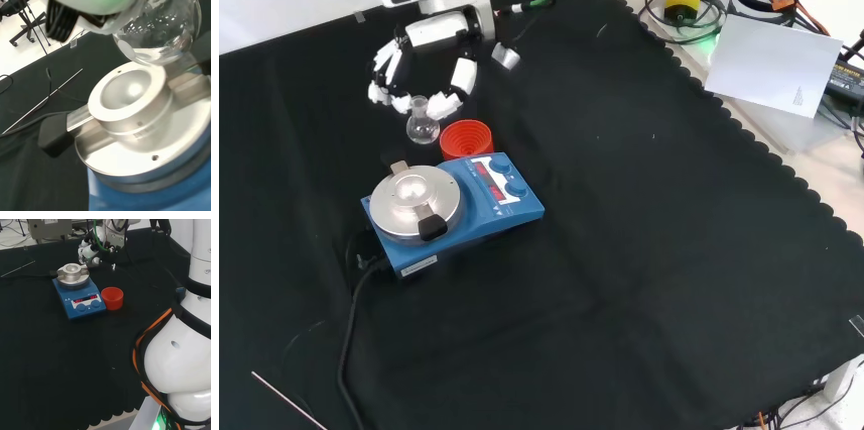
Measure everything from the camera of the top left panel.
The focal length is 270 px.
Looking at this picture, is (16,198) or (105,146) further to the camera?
(16,198)

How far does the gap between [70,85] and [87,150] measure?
319 mm

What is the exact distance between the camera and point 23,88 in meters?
0.649

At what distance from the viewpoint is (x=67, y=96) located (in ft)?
1.731

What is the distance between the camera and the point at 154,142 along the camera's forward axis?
21.4cm

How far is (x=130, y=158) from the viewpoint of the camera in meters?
0.216

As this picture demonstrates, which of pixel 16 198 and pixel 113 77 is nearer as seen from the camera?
pixel 113 77

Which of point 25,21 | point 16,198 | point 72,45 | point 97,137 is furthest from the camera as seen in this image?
point 25,21

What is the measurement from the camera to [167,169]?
202 mm

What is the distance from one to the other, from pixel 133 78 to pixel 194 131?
7.5cm

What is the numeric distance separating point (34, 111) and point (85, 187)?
252mm

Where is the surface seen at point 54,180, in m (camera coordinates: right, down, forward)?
(-0.071, 0.105, 0.380)

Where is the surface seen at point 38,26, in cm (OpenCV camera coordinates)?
(-78.3, -92.2, 319.6)

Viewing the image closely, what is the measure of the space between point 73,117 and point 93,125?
0.86 inches

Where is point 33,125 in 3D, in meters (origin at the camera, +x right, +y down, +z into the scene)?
(-0.134, 0.038, 0.511)

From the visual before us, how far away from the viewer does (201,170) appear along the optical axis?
0.215 m

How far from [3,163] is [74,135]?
0.275 meters

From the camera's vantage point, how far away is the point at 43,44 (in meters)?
2.896

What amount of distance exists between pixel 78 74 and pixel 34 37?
2.755 meters

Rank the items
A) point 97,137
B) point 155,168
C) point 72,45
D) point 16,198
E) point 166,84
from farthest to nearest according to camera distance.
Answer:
point 72,45 → point 16,198 → point 97,137 → point 166,84 → point 155,168

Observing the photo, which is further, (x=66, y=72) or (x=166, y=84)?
(x=66, y=72)

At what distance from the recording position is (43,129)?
0.260 metres

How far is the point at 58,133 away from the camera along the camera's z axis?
247 millimetres
